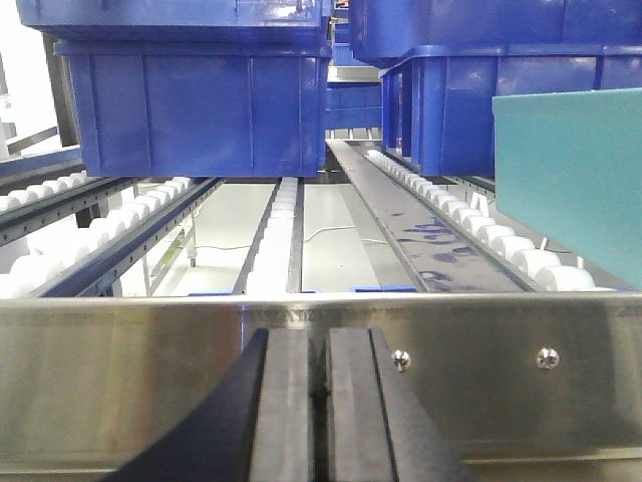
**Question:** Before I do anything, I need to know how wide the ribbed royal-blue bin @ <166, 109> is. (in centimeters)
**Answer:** Around 17.3 centimeters.

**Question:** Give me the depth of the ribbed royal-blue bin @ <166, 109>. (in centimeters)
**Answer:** Around 65.7 centimeters.

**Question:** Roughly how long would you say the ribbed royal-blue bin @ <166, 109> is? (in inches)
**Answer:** Around 12.8 inches.

